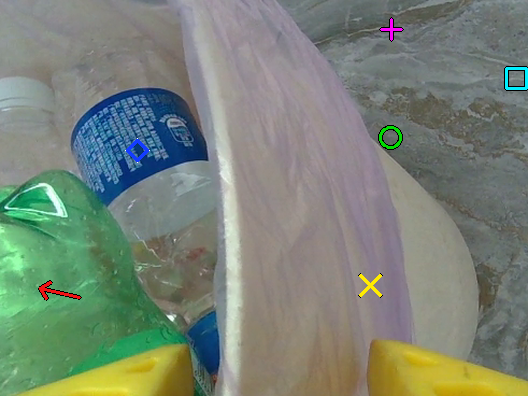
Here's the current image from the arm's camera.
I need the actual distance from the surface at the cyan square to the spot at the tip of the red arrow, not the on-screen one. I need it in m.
0.342 m
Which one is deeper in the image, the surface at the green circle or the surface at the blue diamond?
the surface at the green circle
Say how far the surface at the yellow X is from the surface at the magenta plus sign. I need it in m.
0.348 m
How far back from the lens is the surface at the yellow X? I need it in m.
0.099 m
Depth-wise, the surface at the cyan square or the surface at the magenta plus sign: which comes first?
the surface at the cyan square
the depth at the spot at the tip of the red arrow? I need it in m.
0.112 m
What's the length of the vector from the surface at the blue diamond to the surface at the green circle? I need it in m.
0.260 m
